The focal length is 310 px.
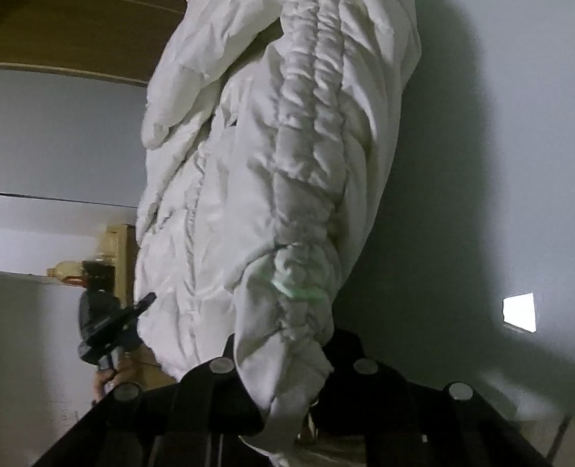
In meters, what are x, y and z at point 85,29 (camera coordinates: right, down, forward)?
(-0.880, -0.873, 0.905)

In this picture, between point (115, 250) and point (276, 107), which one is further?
point (115, 250)

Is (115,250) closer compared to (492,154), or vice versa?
(492,154)

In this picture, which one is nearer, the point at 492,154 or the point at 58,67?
the point at 492,154

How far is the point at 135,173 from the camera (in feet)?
3.21

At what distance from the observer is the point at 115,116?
3.155 ft

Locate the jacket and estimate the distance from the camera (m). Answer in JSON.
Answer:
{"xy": [293, 121], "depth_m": 0.096}

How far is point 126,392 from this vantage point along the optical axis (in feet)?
0.23

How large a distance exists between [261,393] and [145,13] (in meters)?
1.61

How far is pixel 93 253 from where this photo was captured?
1114 millimetres

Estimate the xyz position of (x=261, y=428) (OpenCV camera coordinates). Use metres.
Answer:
(-0.007, 0.053, 0.072)

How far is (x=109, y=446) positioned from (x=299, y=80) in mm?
122

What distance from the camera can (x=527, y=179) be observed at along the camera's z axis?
0.291 feet

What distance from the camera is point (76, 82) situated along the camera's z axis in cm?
88.3

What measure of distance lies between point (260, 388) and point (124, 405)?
38 mm

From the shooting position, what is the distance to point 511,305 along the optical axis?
9.2 centimetres

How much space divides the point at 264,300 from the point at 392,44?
0.10 metres

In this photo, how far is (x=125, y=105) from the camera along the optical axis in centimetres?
98.9
